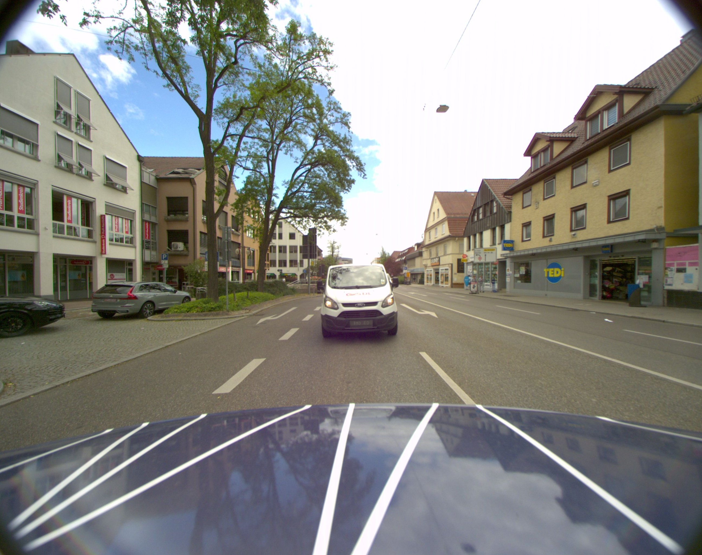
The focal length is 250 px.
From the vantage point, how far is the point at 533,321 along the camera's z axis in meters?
8.68

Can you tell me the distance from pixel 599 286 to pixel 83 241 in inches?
1266

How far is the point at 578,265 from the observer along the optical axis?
14.9m

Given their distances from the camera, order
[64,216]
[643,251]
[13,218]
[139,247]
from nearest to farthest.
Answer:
[643,251] → [13,218] → [64,216] → [139,247]

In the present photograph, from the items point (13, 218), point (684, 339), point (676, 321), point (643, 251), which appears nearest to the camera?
point (684, 339)

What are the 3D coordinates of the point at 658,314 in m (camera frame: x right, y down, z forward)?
(12.40, 1.48, 9.83)

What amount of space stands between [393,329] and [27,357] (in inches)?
352

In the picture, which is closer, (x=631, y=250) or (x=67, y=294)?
(x=631, y=250)

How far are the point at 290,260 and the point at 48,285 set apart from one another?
45.3 metres

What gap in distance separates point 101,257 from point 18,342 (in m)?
13.3

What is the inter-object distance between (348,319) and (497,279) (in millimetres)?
23013

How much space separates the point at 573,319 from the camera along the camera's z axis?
9167 millimetres

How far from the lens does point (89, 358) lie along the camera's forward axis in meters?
5.73

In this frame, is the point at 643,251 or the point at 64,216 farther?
the point at 64,216

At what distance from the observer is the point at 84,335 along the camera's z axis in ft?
28.1

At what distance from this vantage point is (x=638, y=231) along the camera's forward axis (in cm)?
1182

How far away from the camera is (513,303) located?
1511 centimetres

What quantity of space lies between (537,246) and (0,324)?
26862mm

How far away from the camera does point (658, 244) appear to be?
10.9 metres

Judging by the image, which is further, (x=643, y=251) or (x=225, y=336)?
(x=643, y=251)

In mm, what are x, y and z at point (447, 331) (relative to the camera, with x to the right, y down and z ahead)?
(2810, 1570, 7159)

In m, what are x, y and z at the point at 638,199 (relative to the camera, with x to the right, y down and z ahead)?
(13.89, -3.75, 11.83)

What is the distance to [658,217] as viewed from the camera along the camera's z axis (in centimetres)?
1103
